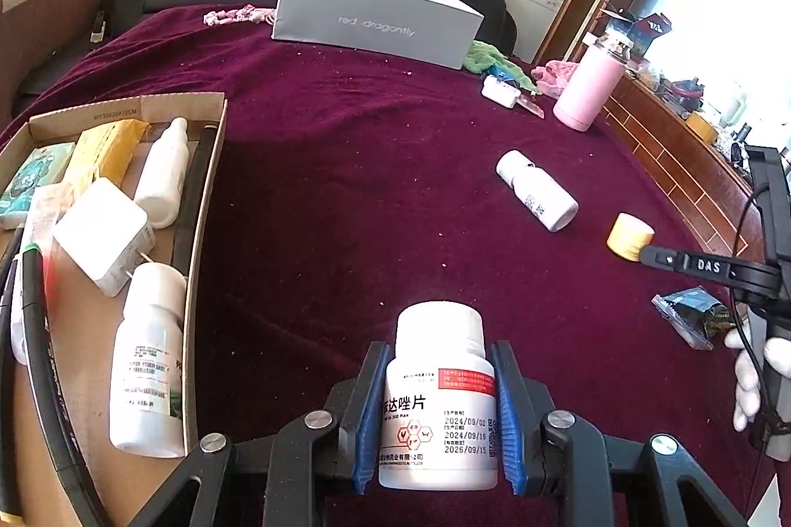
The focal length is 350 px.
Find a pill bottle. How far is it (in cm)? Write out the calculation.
Position in the image: (438, 393)
Opposite edges: (383, 394), (496, 397)
Apparent size = √((496 - 383)² + (397 - 394)²) = 113 px
Physical size ≈ 3.0 cm
Distance = focal length · physical size / apparent size = 350 · 3.0 / 113 = 9.3 cm
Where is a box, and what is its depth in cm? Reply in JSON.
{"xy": [205, 196], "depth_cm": 14.4}
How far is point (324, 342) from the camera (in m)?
0.161
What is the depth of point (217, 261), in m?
0.164
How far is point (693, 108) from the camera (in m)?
0.862
